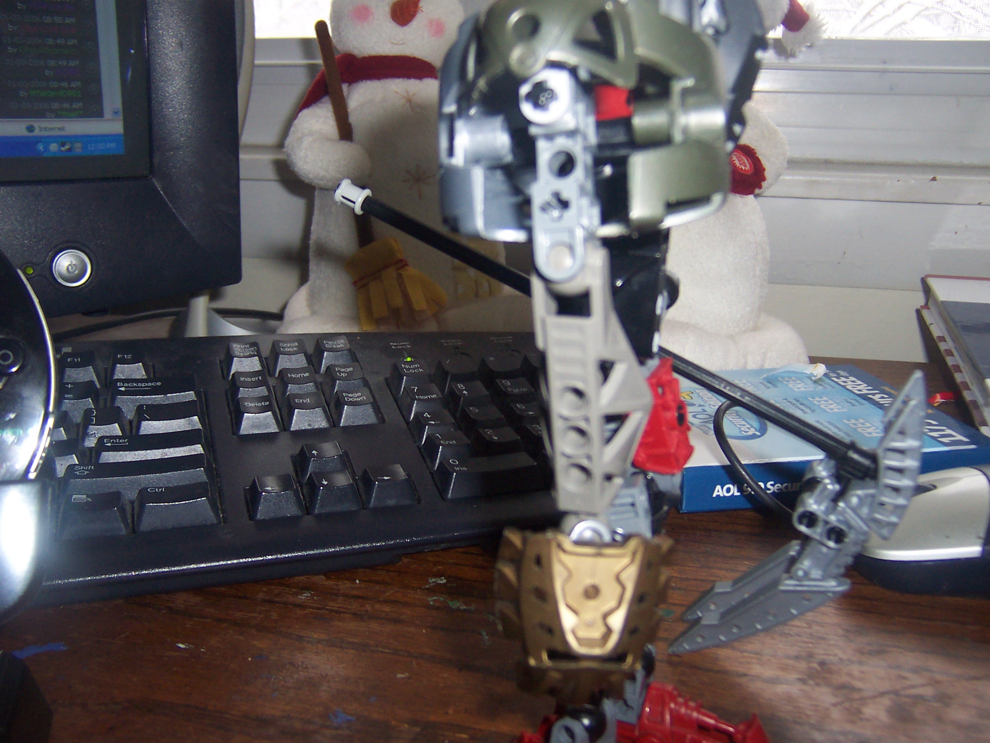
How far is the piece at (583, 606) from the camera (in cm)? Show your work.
Endpoints: (495, 585), (667, 585)
Real size: about 3.8 cm
Apparent size = 667 - 495 = 172 px
Focal length: about 1030 px
Distance from the camera = focal length * real size / apparent size = 1030 * 3.8 / 172 = 22.8 cm
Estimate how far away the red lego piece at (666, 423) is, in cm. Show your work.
Endpoints: (671, 358), (652, 472)
Real size: about 2.7 cm
Apparent size = sqrt((671 - 652)^2 + (472 - 358)^2) = 116 px
Distance from the camera = focal length * real size / apparent size = 1030 * 2.7 / 116 = 24.0 cm
